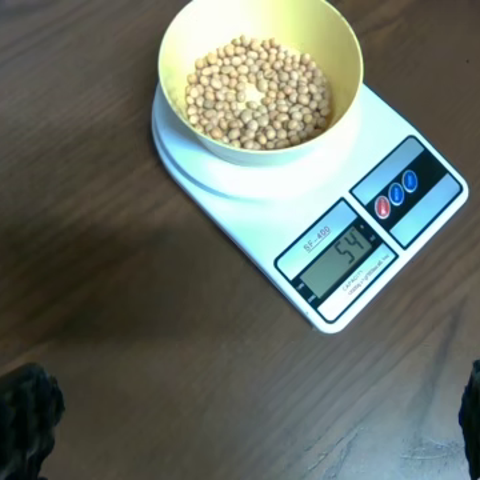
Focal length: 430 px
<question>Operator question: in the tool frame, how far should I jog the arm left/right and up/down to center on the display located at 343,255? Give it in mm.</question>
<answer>It's 53 mm to the right and 63 mm down in the gripper's frame.</answer>
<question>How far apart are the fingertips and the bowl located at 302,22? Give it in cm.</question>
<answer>It measures 25.8 cm.</answer>
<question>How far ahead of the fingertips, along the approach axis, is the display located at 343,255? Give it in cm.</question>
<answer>The display located at 343,255: 18.2 cm.</answer>
